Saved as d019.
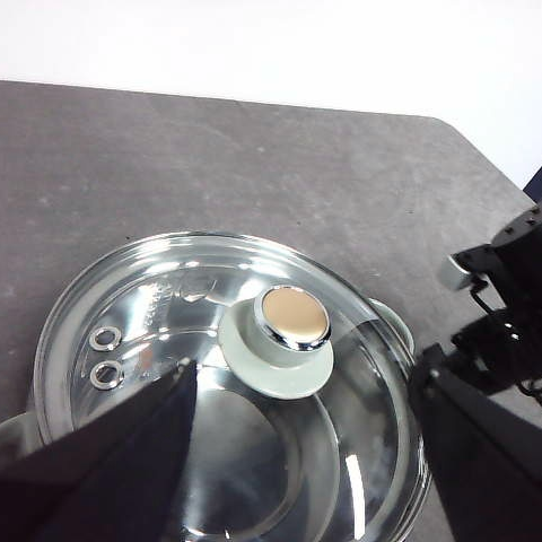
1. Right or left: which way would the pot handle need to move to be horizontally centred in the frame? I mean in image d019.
right
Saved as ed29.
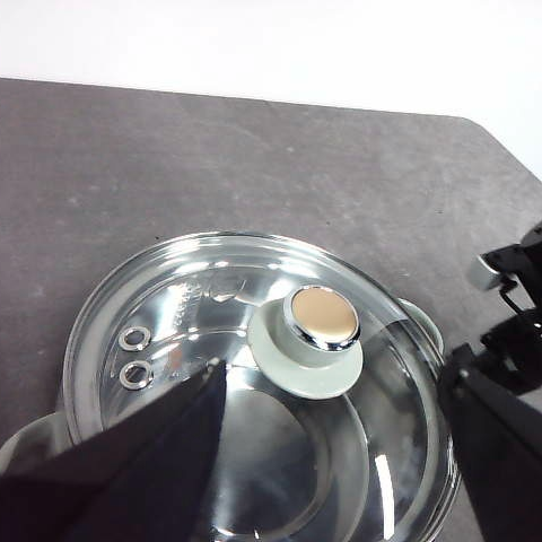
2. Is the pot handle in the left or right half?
left
